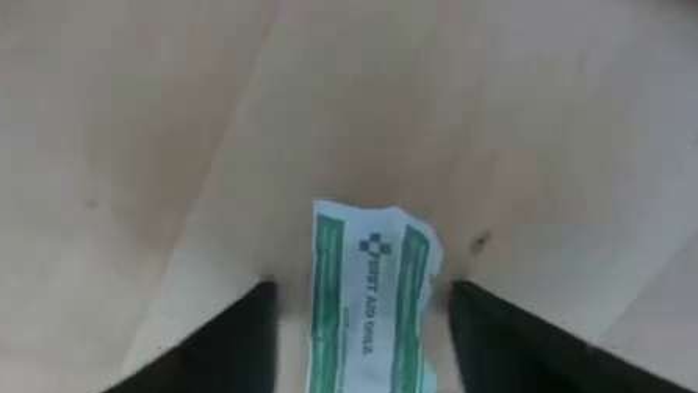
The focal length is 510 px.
please estimate depth for point (664,321)
Use cm. Reply in plain English.

Roughly 11.0 cm from the viewpoint.

How far back from the lens is point (271,370)? Use cm. Reply in plain English.

9.2 cm from the camera.

Give me the range from the camera to point (603,30). Use cm. Reply in plain English.

Somewhere near 8.9 cm.

